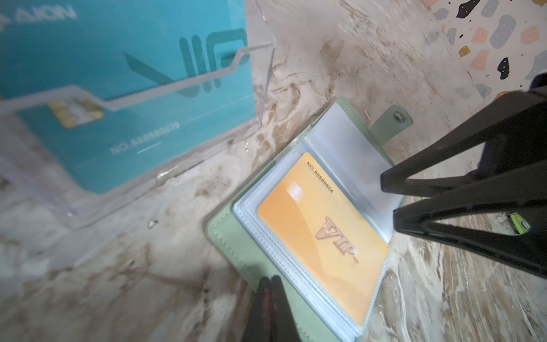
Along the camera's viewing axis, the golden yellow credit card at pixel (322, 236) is 4.5 inches out.
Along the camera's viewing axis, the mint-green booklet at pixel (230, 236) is 3.8 inches out.
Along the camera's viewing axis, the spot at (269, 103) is 5.6 inches out.
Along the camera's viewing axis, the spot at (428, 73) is 12.7 inches out.
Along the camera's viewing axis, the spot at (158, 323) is 3.1 inches out.
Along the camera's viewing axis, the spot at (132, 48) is 2.6 inches out.
